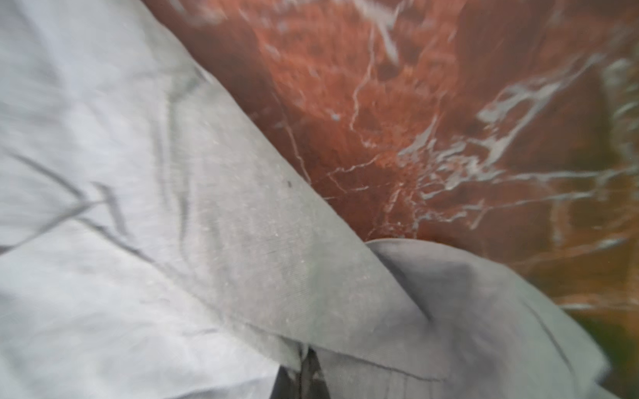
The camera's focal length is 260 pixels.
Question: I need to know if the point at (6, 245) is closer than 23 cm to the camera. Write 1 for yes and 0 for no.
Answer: 1

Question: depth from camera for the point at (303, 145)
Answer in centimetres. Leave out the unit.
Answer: 11.2

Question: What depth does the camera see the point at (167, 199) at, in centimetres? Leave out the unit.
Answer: 10.1

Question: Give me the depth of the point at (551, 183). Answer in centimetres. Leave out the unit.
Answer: 11.6

